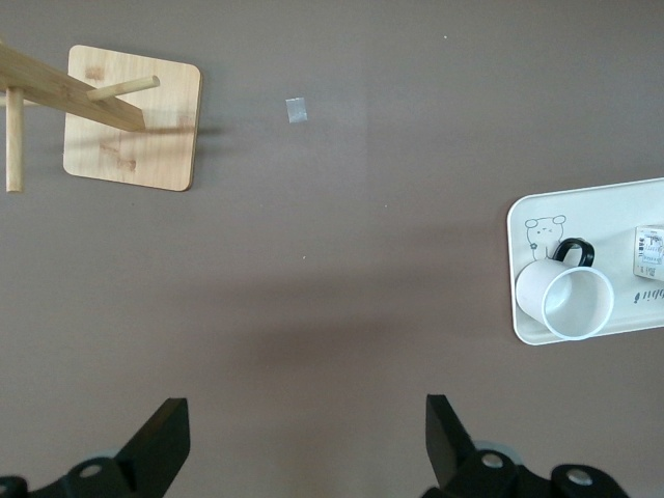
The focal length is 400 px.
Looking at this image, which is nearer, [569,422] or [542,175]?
[542,175]

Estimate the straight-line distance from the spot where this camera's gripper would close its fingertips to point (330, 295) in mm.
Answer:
399

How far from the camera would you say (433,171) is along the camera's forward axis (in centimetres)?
54.7

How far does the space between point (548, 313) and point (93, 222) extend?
64.8 centimetres

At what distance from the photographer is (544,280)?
0.511 m

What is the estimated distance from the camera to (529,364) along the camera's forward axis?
596mm

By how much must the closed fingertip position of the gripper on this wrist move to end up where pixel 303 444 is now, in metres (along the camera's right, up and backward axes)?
(-0.037, -0.221, -0.429)

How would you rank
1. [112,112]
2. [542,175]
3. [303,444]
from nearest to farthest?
[112,112] < [542,175] < [303,444]

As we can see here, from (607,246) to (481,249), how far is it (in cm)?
18.7

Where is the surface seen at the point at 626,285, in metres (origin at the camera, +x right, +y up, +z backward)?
(0.430, -0.048, -0.589)

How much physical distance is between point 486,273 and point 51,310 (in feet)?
1.988

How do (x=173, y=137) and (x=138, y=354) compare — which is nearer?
(x=173, y=137)

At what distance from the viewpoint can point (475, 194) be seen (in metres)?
0.555

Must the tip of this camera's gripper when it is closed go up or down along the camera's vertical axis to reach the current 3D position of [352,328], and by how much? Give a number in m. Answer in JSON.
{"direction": "down", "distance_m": 0.044}

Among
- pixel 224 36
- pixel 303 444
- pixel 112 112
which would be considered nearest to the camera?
pixel 112 112

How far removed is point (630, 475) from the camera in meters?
0.633

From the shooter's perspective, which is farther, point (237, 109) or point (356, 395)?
point (356, 395)

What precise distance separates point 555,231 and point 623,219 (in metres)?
0.101

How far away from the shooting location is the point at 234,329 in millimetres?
562

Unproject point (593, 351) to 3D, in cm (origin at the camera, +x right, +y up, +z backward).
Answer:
(38.9, -14.7, -60.0)

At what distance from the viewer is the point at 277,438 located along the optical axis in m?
0.590

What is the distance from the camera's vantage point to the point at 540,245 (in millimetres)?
570

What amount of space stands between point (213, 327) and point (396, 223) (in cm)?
29.3

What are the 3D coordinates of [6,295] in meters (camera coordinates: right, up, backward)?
(-0.444, -0.056, -0.538)

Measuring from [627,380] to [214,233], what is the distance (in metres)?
0.652

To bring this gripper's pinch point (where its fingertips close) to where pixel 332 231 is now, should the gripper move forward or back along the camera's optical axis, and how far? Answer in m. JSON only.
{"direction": "forward", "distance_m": 0.386}

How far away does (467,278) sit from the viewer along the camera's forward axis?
0.572 meters
